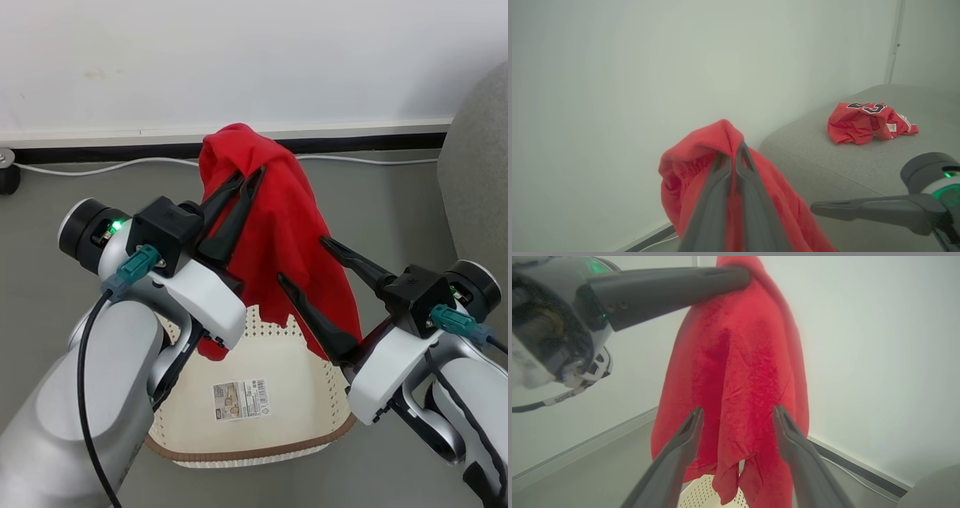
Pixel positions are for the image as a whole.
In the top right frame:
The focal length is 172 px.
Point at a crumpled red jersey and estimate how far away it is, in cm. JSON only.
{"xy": [865, 123], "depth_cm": 45.4}
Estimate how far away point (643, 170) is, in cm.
55.3
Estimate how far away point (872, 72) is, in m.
1.244
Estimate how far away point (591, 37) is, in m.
0.390
